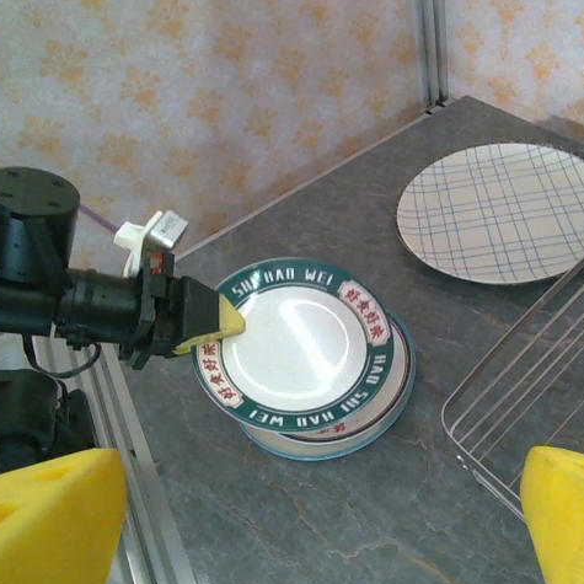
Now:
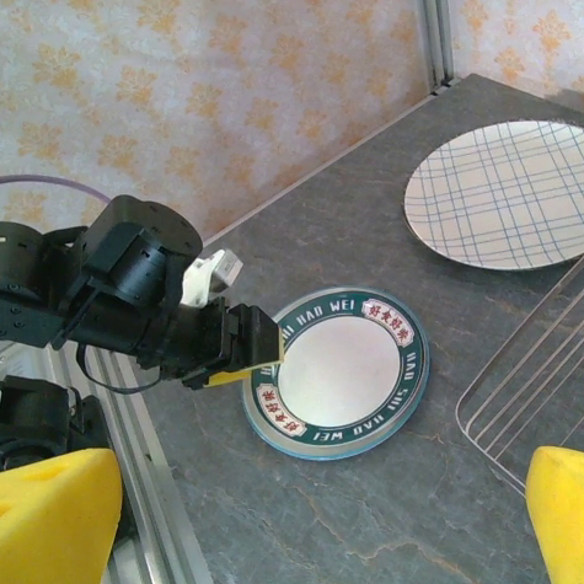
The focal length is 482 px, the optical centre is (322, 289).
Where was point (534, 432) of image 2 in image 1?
[513, 439]
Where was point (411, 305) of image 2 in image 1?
[399, 314]
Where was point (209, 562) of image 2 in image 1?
[191, 558]
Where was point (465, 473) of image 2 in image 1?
[446, 477]
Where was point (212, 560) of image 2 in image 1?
[193, 555]
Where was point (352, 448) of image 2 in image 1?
[336, 448]
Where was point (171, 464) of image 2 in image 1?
[156, 460]
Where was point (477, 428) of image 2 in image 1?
[459, 434]
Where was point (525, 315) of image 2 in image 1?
[509, 327]
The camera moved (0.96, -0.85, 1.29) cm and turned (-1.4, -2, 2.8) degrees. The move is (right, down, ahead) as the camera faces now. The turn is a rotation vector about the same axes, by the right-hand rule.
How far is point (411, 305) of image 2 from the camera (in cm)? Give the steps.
In image 1: (399, 314)
Lens distortion: small
Corrected for the turn = (399, 314) rotated by (1.4, 2, -2.8) degrees = (417, 298)
Shift in y = 298 - 305 = -7 px, too small to triangulate
Estimated depth: about 55.0 cm
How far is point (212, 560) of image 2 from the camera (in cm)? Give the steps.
In image 1: (193, 555)
Lens distortion: small
Corrected for the turn = (193, 555) rotated by (1.4, 2, -2.8) degrees = (225, 543)
Shift in y = 543 - 560 = -17 px
Pixels from centre = 543 - 289 = 254 px
Depth = (focal length * move down - pixels from centre * move ahead) / shift = (482 * (-0.85) - 254 * 1.29) / (-17) = (-409.7 - 327.66) / (-17) = -737.36 / (-17) = 43.4 cm
